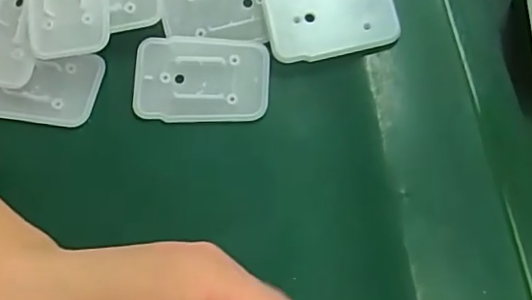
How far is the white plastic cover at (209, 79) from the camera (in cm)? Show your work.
Opposite edges: (134, 79), (268, 79)
True span ~ 7.0 cm
Span in pixels = 268 - 134 = 134 px
Focal length ~ 580 px
Depth = focal length * true span / span in pixels = 580 * 7.0 / 134 = 30.3 cm
